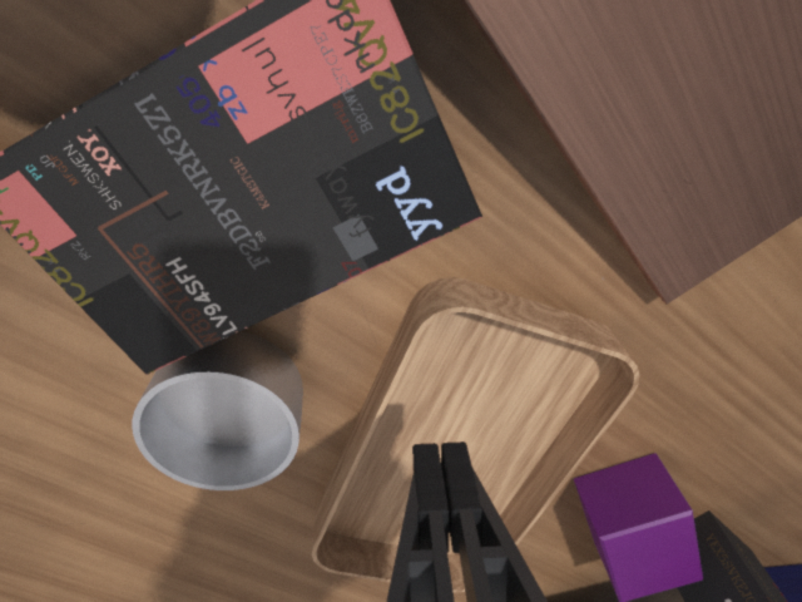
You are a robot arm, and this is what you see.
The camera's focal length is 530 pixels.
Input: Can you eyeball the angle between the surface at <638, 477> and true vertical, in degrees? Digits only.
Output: 0
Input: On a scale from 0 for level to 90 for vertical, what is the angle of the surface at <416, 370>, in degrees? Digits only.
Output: 0
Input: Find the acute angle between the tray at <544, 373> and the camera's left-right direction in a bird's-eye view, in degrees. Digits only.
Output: 69
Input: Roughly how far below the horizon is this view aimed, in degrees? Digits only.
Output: 59
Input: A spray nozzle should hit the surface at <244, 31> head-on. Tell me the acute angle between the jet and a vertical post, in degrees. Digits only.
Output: 0
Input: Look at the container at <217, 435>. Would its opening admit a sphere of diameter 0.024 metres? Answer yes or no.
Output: yes
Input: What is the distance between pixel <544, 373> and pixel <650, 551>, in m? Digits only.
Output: 0.090
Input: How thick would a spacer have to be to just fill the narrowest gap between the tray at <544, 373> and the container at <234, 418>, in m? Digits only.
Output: 0.023
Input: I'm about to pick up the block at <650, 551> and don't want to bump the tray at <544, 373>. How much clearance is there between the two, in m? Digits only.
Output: 0.020
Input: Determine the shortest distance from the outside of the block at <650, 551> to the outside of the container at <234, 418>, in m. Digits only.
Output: 0.127
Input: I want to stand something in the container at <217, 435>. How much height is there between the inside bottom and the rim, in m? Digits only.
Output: 0.019
